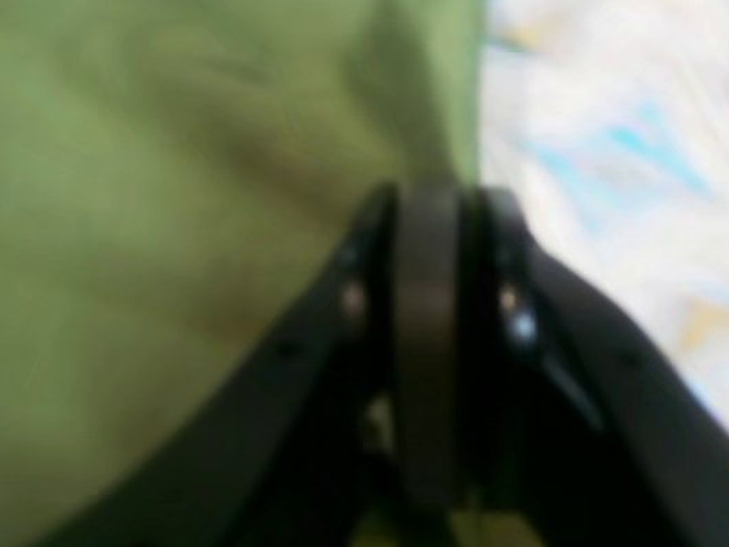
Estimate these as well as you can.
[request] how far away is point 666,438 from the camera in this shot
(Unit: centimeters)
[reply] The camera is 6.8 centimeters from point 666,438.
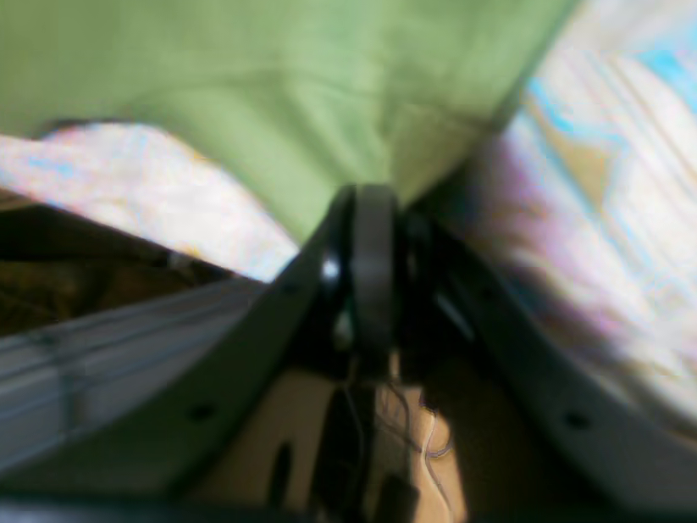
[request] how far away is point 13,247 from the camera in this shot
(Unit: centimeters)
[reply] The camera is 96.6 centimeters from point 13,247.
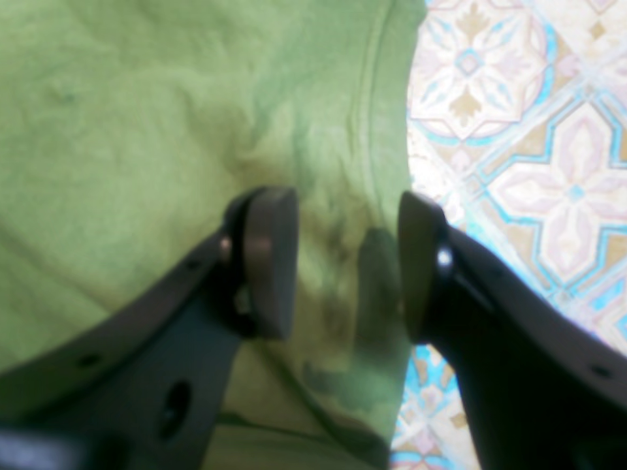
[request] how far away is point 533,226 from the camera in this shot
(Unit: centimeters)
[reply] The camera is 18.2 centimeters from point 533,226.
